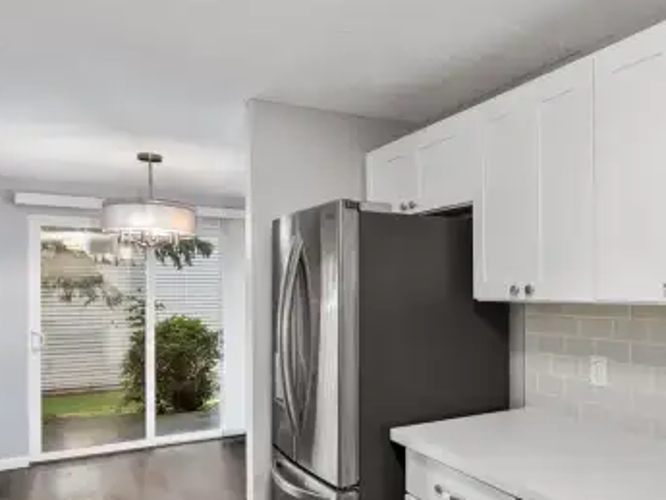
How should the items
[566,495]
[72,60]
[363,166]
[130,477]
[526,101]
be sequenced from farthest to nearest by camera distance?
[130,477], [363,166], [72,60], [526,101], [566,495]

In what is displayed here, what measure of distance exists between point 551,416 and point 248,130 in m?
2.01

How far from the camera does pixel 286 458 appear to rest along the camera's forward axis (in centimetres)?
273

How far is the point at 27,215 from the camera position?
569 cm

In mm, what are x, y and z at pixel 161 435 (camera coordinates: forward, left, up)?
(6038, 1562, -1733)

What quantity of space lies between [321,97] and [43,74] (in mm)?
1196

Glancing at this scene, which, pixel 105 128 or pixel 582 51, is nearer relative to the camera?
pixel 582 51

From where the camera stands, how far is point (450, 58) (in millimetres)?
2616

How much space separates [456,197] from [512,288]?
1.70 ft

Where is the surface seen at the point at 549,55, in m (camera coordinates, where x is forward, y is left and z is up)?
(2.52, -0.88, 0.79)

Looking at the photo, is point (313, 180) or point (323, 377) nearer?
point (323, 377)

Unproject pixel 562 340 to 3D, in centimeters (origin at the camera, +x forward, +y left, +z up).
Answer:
(246, -95, -37)

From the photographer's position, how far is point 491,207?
7.82ft

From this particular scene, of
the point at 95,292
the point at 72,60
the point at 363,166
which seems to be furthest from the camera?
the point at 95,292

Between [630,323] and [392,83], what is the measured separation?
152 centimetres

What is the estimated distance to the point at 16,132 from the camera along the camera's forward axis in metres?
4.15

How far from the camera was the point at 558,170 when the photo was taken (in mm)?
2059

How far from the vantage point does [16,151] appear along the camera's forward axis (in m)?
4.69

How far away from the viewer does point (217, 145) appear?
4.29 meters

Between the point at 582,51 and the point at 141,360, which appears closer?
the point at 582,51

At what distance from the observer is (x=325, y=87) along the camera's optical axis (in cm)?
303

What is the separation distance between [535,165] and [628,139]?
16.1 inches

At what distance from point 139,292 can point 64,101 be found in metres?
2.85
